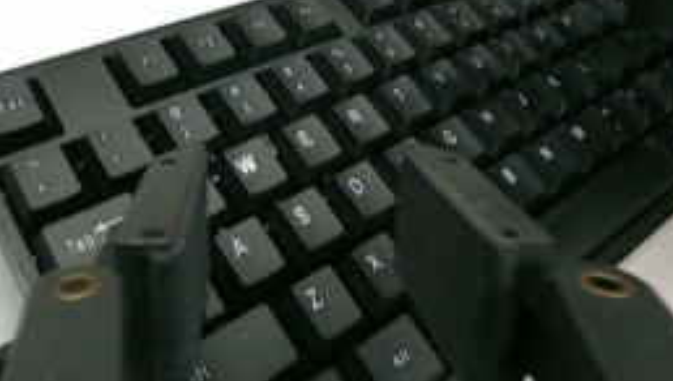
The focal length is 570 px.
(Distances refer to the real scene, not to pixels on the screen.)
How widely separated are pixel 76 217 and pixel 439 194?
0.267ft

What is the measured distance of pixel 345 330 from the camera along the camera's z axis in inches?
5.26

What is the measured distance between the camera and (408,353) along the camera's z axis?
137 millimetres

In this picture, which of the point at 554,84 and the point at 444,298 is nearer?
the point at 444,298

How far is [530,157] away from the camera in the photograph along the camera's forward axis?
0.602 ft

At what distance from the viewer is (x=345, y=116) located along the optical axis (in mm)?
164

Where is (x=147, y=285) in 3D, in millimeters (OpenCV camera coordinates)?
(-24, 12, 70)

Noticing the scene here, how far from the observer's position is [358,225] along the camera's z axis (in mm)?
150

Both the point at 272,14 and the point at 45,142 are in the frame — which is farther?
the point at 272,14

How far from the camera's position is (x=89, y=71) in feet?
0.473

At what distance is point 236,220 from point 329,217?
0.078 feet

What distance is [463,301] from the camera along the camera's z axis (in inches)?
3.19

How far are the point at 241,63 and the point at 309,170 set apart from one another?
0.131ft

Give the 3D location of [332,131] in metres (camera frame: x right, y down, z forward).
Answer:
(-0.002, -0.017, 0.165)

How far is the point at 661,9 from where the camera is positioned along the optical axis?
0.136 meters

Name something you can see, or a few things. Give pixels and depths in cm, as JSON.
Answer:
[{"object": "black keyboard", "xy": [436, 87], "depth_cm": 18.4}]

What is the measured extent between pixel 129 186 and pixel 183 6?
9.0 cm

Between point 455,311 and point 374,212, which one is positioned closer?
point 455,311
